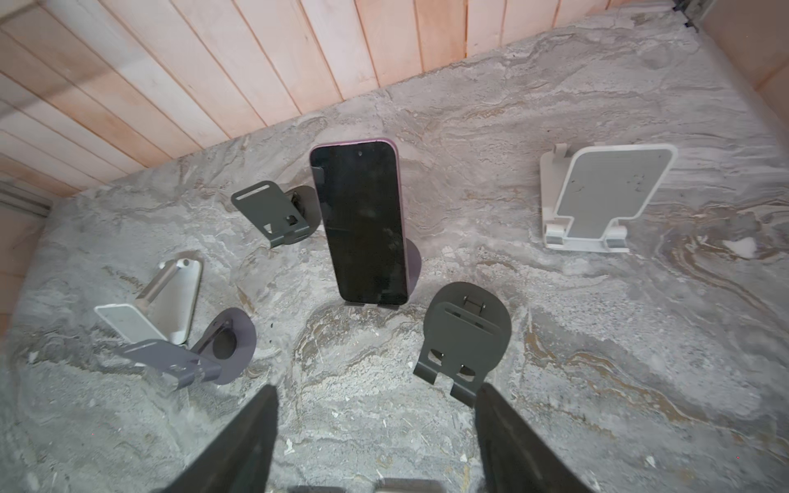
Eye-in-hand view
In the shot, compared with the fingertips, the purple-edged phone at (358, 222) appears higher.
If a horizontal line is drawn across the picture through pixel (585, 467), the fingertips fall above it.
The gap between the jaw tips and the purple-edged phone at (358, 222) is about 15.3 cm.
